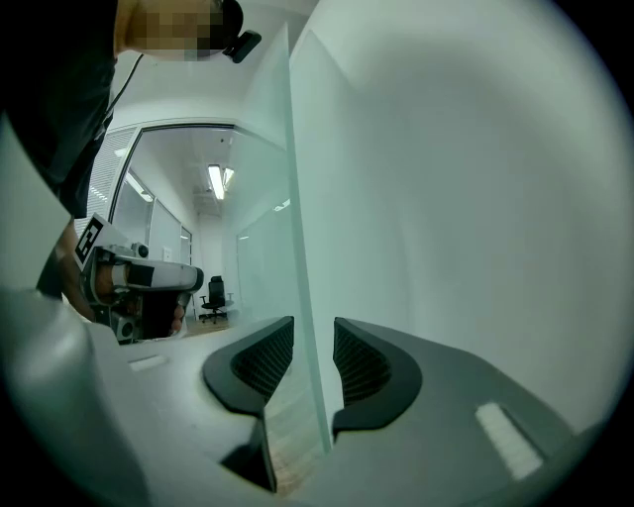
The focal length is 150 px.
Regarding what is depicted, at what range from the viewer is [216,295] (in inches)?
108.96

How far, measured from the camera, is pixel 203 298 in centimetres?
263.2

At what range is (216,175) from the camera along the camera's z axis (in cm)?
185.3

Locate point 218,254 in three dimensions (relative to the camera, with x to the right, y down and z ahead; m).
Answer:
(-2.316, 0.126, 3.095)

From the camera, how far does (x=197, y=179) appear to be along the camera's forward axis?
95.25 inches

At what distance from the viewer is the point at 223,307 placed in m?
2.847

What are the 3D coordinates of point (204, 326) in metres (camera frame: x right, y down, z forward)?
(-2.179, 1.471, 2.278)

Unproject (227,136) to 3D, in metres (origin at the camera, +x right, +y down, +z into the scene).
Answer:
(-1.430, -1.784, 1.804)

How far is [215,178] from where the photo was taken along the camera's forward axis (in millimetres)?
1905

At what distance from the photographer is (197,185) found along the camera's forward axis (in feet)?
8.394

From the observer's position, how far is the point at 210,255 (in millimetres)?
3007

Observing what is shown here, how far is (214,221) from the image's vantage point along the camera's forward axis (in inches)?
123.33
